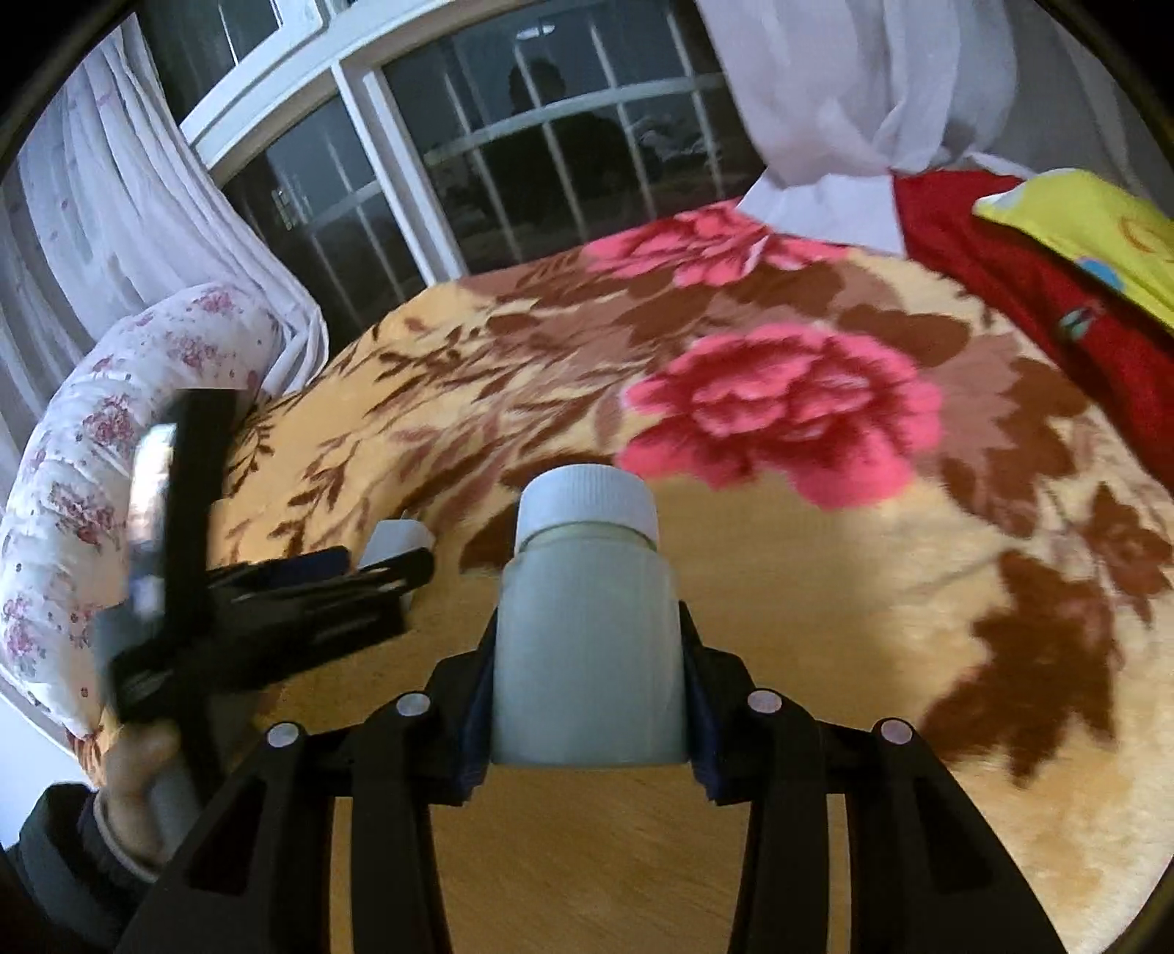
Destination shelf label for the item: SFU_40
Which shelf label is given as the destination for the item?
SFU_40
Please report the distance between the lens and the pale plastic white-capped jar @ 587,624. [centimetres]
8.9
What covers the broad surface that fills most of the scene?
The surface is covered by a yellowish-tan fabric with a pink and brown floral pattern.
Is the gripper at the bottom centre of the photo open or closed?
The gripper is closed around a pale container with a white cap.
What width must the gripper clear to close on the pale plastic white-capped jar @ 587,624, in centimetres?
4.1
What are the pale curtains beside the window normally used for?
Curtains are normally used to cover a window for privacy or to block light.
